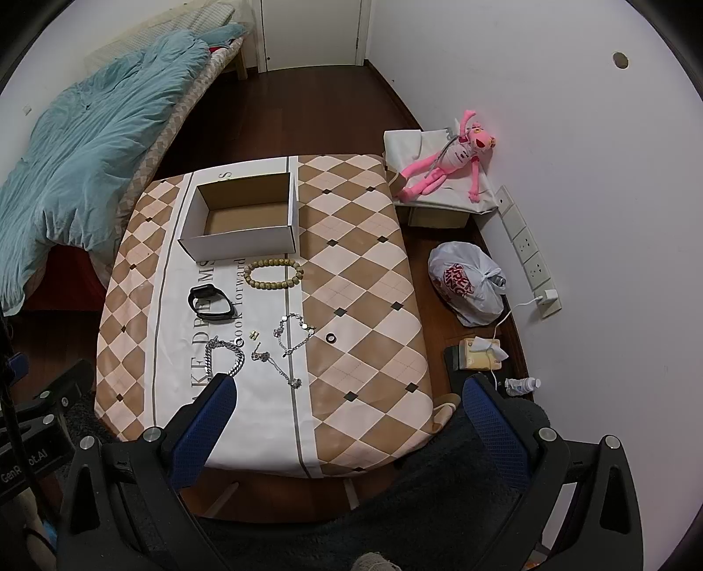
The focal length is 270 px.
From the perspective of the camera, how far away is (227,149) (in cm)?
117.9

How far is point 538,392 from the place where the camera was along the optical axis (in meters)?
0.68

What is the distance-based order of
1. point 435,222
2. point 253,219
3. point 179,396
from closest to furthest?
1. point 179,396
2. point 253,219
3. point 435,222

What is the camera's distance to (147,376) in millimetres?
329

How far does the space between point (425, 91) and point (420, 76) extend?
107 mm

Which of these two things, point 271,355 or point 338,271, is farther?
point 338,271

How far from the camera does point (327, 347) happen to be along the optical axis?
0.37 metres

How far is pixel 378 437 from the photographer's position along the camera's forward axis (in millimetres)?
328

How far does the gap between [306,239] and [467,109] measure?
2.938 ft

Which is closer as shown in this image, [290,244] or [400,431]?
[400,431]

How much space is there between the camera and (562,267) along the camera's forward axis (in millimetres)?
562

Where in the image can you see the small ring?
(330, 337)

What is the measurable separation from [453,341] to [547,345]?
1.051 feet

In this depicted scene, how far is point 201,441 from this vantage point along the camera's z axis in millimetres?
74

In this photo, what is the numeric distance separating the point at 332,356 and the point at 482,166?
0.88 m

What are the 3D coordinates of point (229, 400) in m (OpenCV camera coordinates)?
(-0.050, 0.042, 0.100)

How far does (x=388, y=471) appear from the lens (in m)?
0.70

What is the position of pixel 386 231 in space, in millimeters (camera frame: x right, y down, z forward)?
(65, -116, 455)
